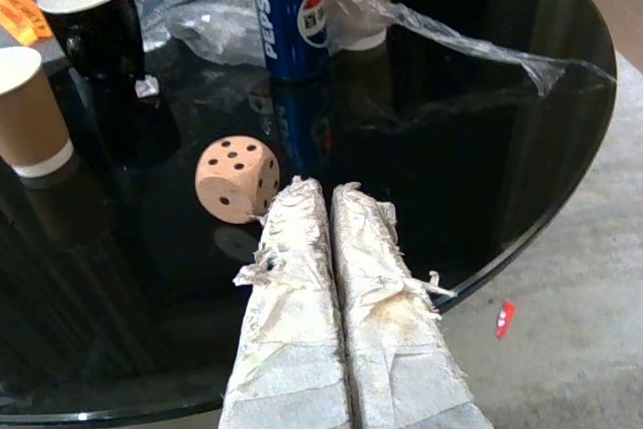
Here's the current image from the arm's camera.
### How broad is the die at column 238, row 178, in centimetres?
6.6 centimetres

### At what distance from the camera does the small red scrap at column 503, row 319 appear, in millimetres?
820 millimetres

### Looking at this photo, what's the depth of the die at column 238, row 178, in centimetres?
38.7 centimetres

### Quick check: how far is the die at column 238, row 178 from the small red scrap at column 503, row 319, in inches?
23.7 inches

